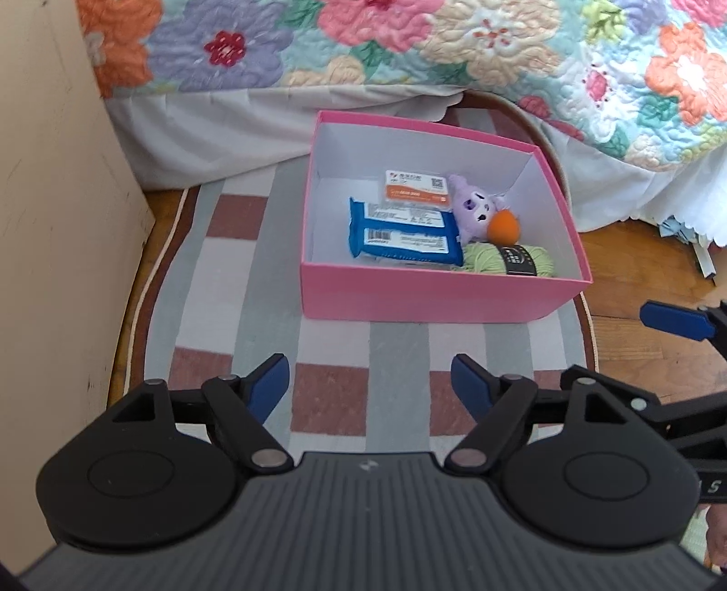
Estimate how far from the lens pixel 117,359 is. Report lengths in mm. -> 286 mm
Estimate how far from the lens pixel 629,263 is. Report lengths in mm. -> 484 mm
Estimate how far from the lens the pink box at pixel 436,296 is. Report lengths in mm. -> 301 mm
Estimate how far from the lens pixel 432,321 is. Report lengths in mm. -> 360 mm
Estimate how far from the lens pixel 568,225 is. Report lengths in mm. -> 331 mm
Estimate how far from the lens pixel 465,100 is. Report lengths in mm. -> 428 mm
